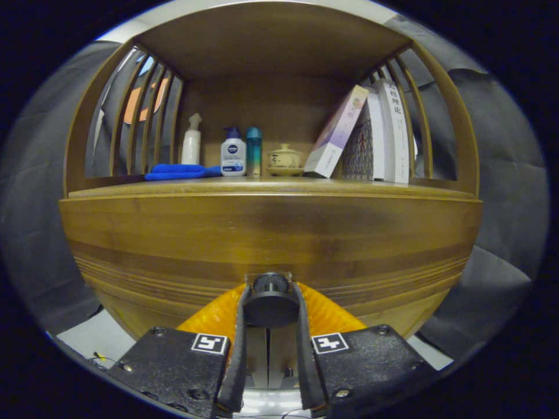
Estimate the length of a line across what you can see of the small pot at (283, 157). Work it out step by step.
True size ≈ 7.2 cm
Edge pixels: (267, 155), (301, 155)
Size in the image = 301 - 267 = 34 px
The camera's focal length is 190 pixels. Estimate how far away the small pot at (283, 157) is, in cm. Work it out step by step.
Distance = focal length * true size / size in the image = 190 * 7.2 / 34 = 40.2 cm
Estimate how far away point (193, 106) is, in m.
0.407
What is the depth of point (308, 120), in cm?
42.7
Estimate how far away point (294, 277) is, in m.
0.141
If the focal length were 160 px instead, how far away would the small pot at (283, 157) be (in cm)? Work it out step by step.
Distance = focal length * true size / size in the image = 160 * 7.2 / 34 = 33.9 cm
